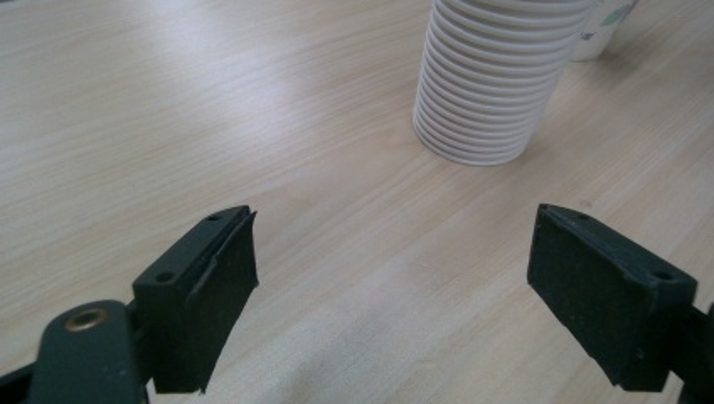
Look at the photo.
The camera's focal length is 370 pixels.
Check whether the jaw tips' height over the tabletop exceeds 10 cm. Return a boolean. False.
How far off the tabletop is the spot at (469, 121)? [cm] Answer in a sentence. It's 3.0 cm up.
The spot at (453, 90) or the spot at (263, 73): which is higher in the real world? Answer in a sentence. It's the spot at (453, 90).
